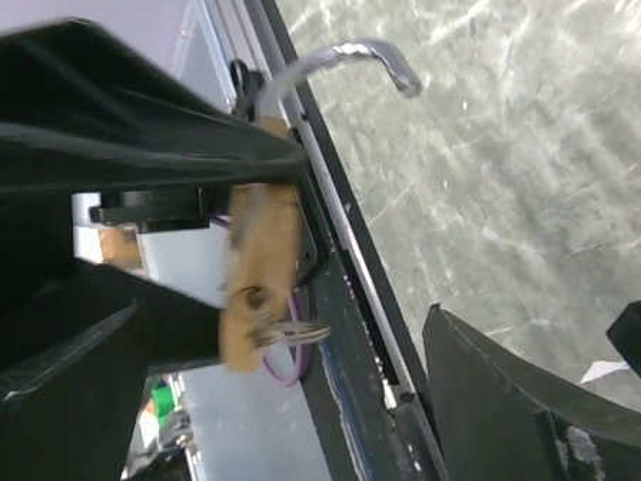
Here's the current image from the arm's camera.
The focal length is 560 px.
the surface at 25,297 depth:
189 mm
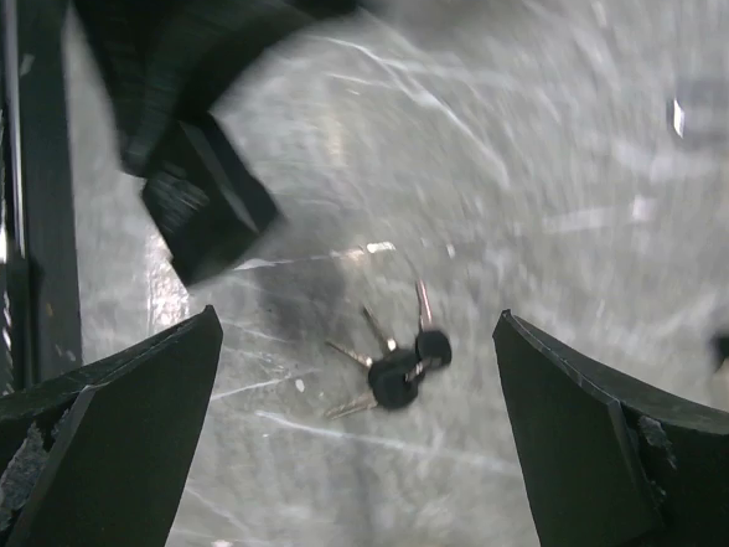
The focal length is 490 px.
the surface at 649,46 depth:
413 mm
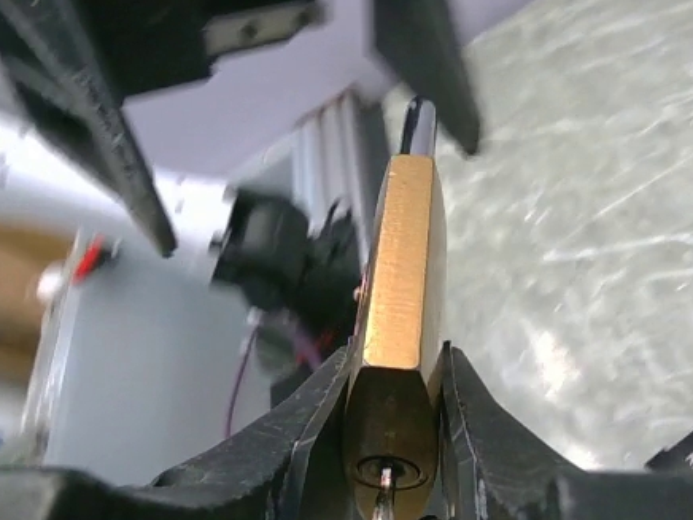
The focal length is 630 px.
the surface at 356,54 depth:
735 mm
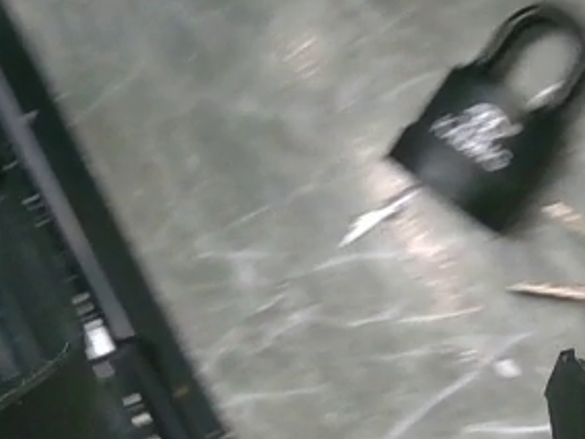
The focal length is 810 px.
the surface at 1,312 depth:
462 mm
